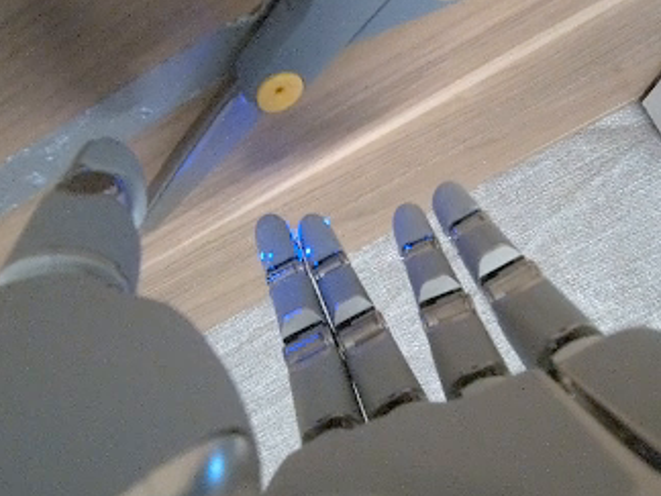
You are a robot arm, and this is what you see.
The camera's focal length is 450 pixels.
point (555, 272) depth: 351 millimeters
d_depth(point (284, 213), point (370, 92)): 67 millimeters
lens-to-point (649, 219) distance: 341 millimeters
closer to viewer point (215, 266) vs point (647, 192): point (215, 266)
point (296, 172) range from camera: 239 millimeters
